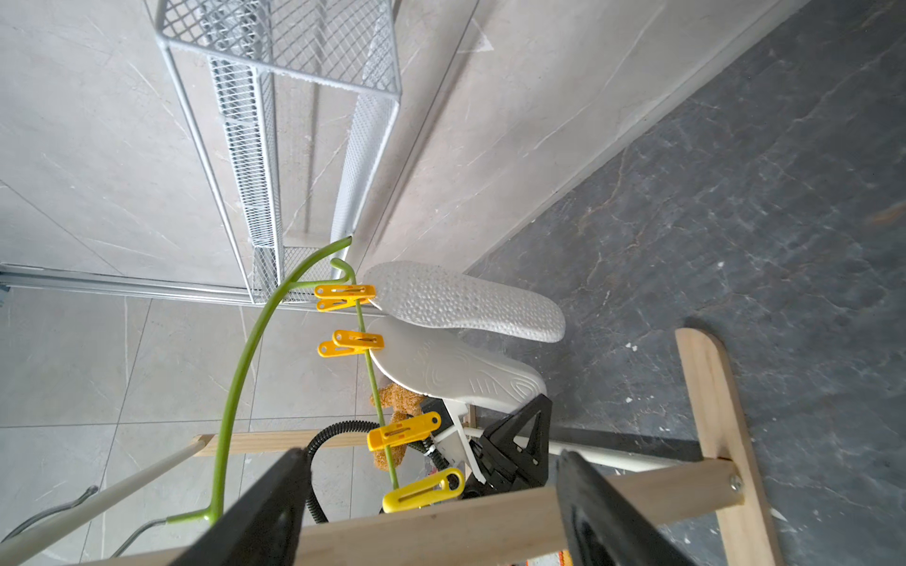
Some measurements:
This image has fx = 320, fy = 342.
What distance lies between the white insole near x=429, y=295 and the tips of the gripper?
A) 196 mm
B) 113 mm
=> A)
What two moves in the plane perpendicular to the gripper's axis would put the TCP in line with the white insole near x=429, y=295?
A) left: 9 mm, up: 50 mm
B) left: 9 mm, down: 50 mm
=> B)
